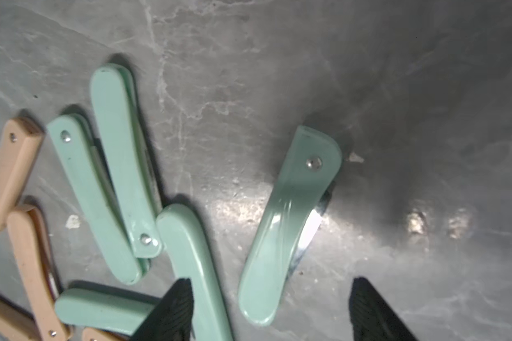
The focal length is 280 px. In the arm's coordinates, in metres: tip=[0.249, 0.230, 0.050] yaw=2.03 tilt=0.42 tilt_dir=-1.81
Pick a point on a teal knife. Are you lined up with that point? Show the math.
Teal knife: at (287, 220)
Spot straight below the gripper: (288, 240)
Gap right in the image ≈ 0.000 m
Gap up in the image ≈ 0.009 m
Image right, in the arm's axes = (cos(yaw), sin(yaw)) = (cos(2.03), sin(2.03)) = (-0.443, 0.896)
Image up, in the arm's axes = (-sin(yaw), cos(yaw)) = (-0.896, -0.443)
Move = gap right × image right + gap up × image up = 0.000 × (-0.443, 0.896) + 0.009 × (-0.896, -0.443) = (-0.008, -0.004) m
Goal = tip + move = (0.249, 0.230) + (-0.008, -0.004) = (0.241, 0.226) m
Distance to move = √((-0.008)² + (-0.004)²) = 0.009 m
Lined up (within 0.02 m)? 0.009 < 0.02, so yes
